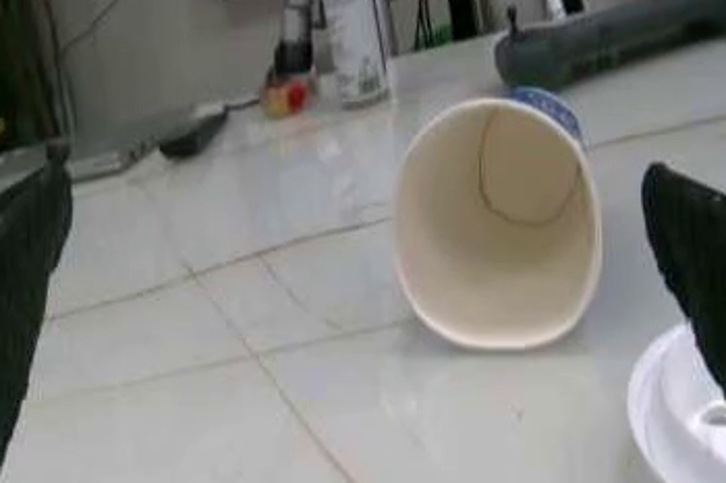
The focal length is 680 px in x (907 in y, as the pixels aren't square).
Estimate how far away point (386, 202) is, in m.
0.488
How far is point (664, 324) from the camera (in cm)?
27.9
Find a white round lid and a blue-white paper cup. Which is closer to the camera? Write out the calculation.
White round lid: pixel (720, 440), depth ≈ 20.2 cm
Blue-white paper cup: pixel (503, 218), depth ≈ 30.4 cm
Comparison: 20.2 < 30.4
Answer: white round lid
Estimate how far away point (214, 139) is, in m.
0.808
